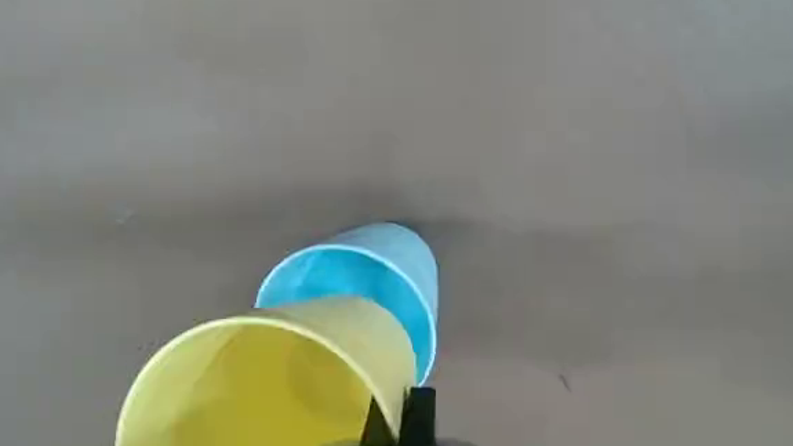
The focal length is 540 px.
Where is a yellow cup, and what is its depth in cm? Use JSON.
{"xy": [277, 384], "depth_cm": 20.4}
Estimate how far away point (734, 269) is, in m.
0.276
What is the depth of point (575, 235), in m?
0.283
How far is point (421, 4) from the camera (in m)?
0.268
